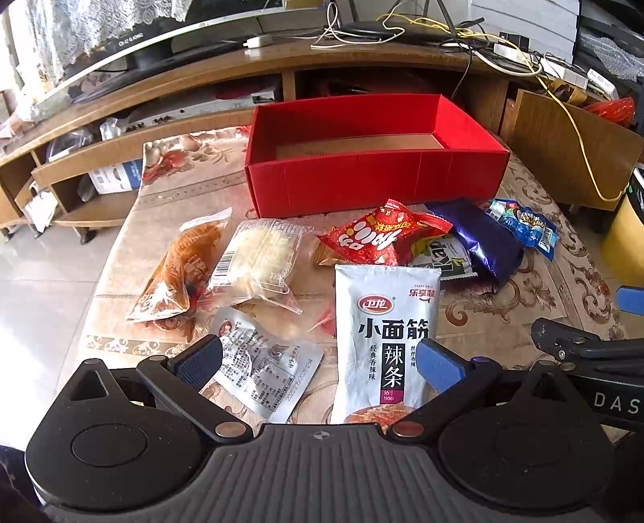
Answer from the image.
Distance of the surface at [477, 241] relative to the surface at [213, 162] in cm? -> around 36.7 cm
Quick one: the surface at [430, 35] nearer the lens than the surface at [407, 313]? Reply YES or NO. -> NO
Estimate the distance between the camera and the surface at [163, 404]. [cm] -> around 7.2 cm
